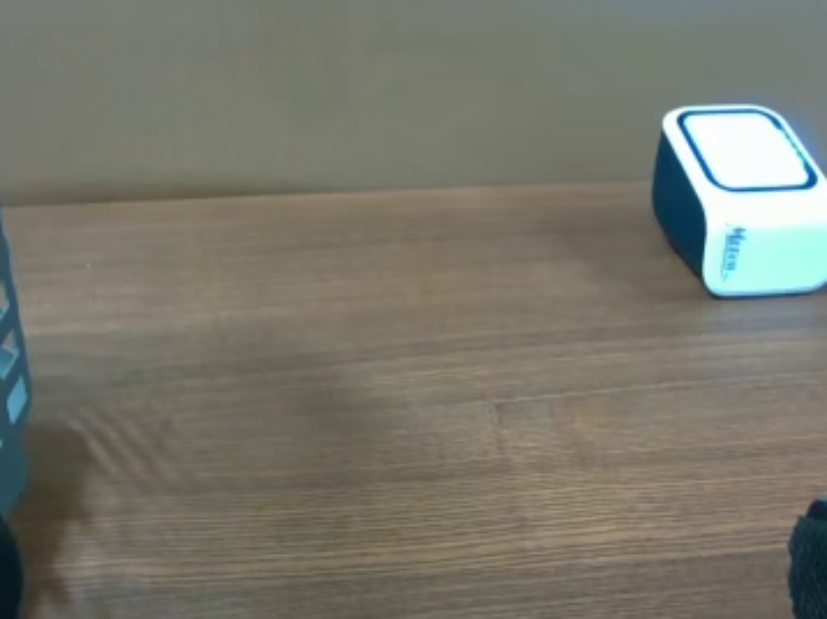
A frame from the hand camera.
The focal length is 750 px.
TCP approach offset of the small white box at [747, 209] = 35.1 centimeters
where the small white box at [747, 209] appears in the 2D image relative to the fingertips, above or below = Above
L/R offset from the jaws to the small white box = Right by 20.1 centimeters
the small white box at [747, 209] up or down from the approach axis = Down
